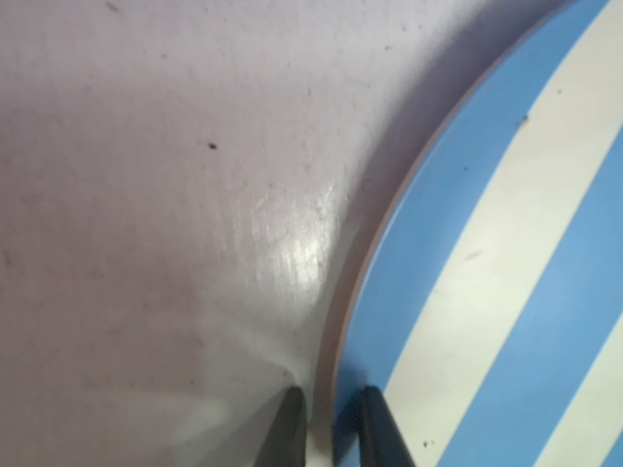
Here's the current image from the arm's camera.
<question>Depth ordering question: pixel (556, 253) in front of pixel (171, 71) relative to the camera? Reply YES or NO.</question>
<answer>NO</answer>
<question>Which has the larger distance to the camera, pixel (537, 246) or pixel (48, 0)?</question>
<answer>pixel (537, 246)</answer>
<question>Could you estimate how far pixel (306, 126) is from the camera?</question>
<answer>80 millimeters</answer>
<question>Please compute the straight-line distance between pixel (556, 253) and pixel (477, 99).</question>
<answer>48 millimeters</answer>
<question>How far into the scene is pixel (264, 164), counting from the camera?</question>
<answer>80 millimeters</answer>
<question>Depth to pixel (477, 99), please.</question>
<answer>82 millimeters</answer>
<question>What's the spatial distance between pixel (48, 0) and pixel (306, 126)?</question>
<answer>46 millimeters</answer>
